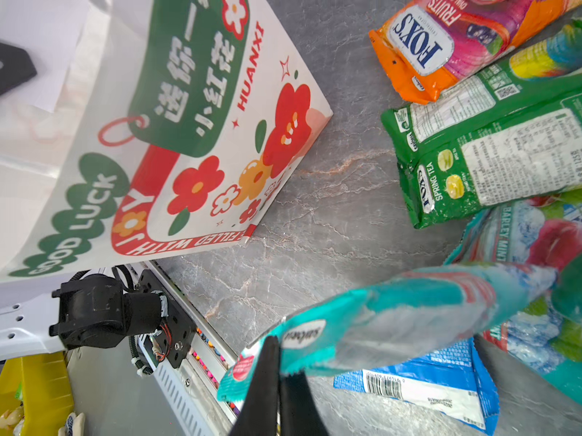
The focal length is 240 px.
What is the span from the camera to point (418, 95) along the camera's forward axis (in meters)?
0.246

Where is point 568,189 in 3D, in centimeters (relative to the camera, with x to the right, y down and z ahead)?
(17.9, -1.8, 16.9)

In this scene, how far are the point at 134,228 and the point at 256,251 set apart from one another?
0.608 ft

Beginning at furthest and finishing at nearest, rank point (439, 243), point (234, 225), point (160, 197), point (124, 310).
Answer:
point (124, 310) → point (234, 225) → point (439, 243) → point (160, 197)

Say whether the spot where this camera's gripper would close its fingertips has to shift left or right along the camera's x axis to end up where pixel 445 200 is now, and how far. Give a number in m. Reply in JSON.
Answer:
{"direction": "right", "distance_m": 0.129}

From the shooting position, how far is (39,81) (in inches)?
6.42

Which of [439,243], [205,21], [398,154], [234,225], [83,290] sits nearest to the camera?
[205,21]

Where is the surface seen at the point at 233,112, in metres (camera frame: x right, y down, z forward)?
(-0.045, -0.076, 0.184)

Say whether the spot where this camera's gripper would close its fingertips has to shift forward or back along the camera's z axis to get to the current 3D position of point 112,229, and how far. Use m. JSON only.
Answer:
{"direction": "forward", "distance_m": 0.068}

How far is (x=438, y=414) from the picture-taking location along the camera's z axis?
21.1 centimetres

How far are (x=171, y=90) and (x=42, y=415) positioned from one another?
2.404ft

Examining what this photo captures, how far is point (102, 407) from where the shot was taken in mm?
479

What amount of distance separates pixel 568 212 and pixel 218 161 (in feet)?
0.808

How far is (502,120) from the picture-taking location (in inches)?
7.45

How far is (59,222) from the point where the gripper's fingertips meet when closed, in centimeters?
13.9

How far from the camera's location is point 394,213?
25.6cm

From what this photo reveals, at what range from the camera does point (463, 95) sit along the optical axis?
22.2cm

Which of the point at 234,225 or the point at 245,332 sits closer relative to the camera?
the point at 234,225

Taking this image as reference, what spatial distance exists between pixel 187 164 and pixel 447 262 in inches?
8.59

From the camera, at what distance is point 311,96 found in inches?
10.19

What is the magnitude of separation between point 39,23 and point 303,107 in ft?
0.702

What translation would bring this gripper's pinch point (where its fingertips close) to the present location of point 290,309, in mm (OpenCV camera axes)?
(5, 55, 203)

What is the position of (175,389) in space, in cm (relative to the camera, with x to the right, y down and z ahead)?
(-17.9, 24.8, 37.7)

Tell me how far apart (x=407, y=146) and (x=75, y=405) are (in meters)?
0.816

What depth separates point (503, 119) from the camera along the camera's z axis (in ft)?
0.620

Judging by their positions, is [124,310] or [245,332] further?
[124,310]

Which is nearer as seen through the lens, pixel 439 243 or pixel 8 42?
pixel 8 42
